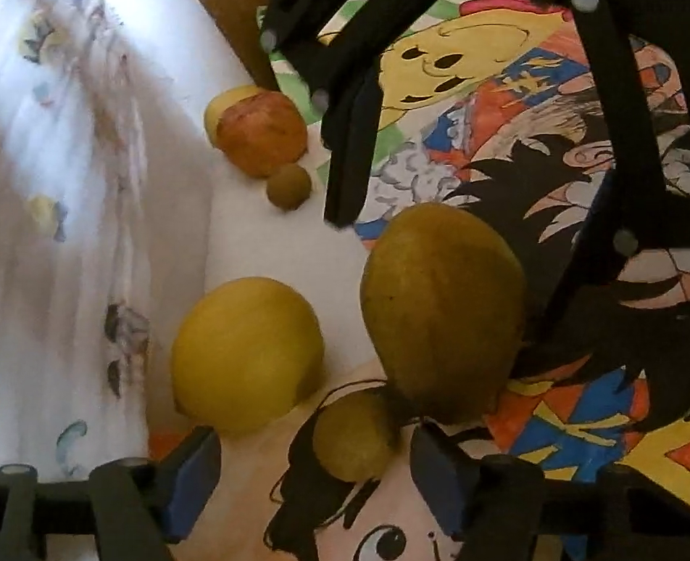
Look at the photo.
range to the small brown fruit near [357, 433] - 16 cm
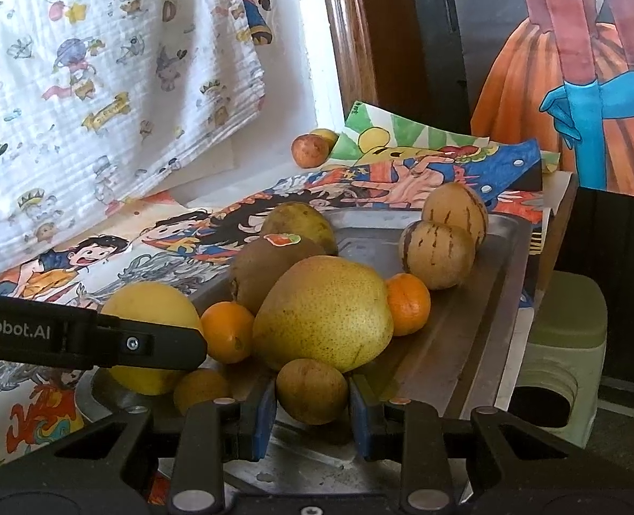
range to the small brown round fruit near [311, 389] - 13 cm
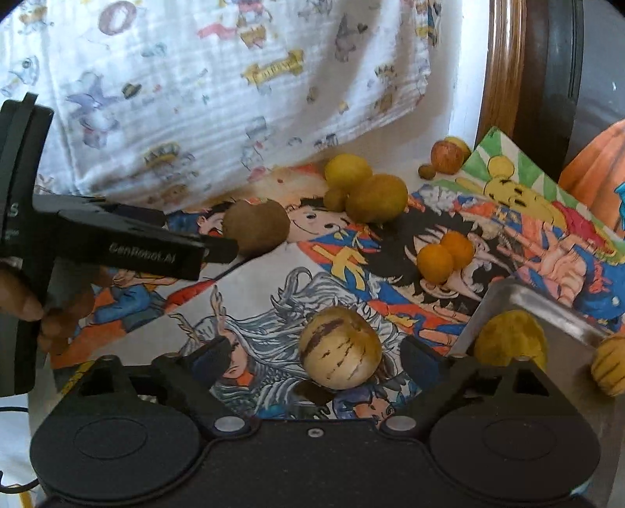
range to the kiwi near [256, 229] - 24 cm
